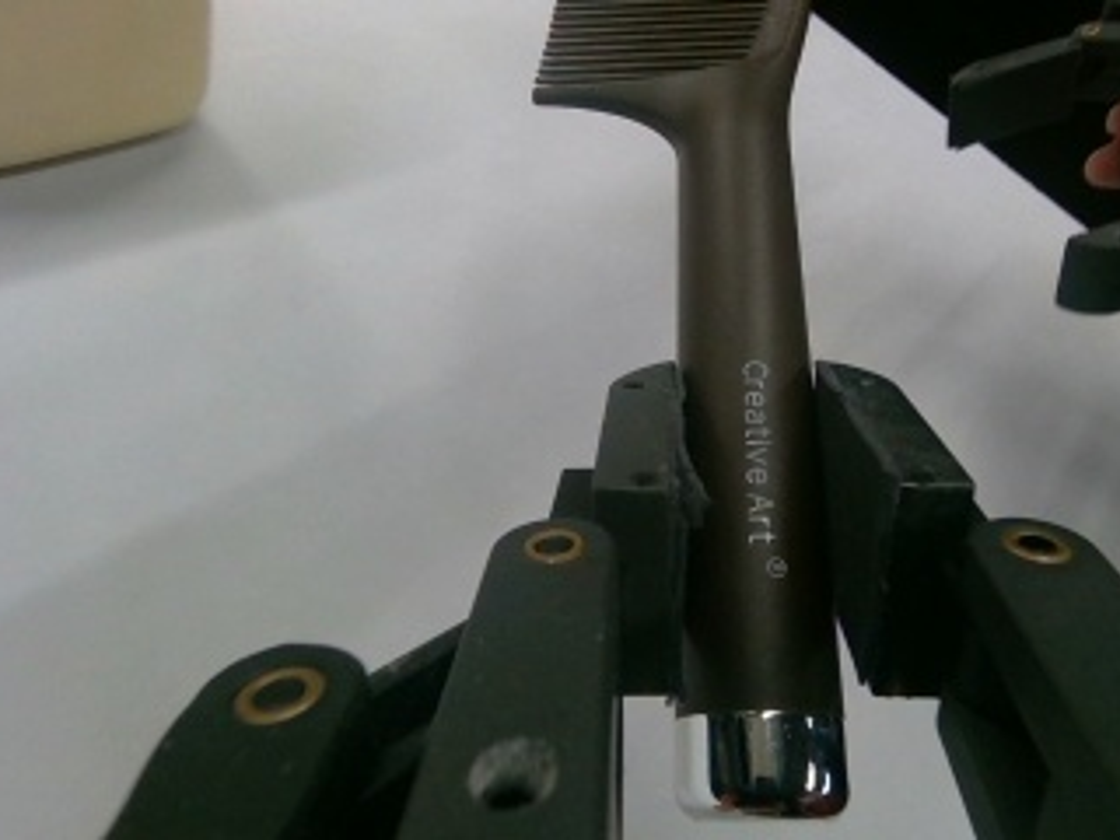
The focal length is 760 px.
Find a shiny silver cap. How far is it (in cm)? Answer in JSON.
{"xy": [764, 768], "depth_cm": 7.6}
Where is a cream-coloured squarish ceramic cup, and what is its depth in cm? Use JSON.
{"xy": [64, 78], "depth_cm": 16.5}
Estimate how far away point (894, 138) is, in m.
0.407
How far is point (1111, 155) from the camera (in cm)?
24.6
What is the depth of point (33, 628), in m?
0.133
